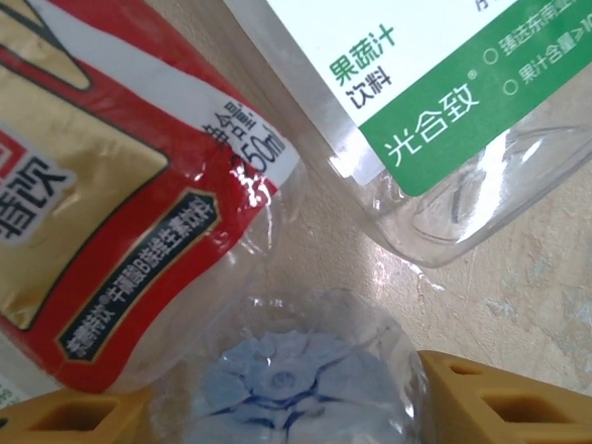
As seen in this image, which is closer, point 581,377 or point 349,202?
point 349,202

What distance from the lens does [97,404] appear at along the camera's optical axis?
7.0 centimetres

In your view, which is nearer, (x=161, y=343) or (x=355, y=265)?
(x=161, y=343)

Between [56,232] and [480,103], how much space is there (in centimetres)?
7.2

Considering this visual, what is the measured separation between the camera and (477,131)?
73mm

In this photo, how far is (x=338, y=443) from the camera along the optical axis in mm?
62

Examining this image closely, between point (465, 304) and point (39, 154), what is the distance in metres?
0.12

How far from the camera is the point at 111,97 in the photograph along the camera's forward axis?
2.04 inches

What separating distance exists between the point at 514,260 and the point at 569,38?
0.08 metres

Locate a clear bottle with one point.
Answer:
[286,375]

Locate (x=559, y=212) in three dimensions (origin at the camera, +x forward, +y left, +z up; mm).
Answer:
(128, -86, 3)

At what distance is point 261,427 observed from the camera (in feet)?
0.21

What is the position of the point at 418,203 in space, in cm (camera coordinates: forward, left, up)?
(12.0, -3.7, 0.6)

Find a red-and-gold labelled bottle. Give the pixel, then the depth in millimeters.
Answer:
(95, 189), 52 millimeters

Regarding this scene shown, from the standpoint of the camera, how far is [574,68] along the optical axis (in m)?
0.07

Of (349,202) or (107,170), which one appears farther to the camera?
(349,202)

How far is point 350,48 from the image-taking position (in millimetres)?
69

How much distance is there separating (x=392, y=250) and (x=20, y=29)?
0.10 metres

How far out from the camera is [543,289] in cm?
13.3
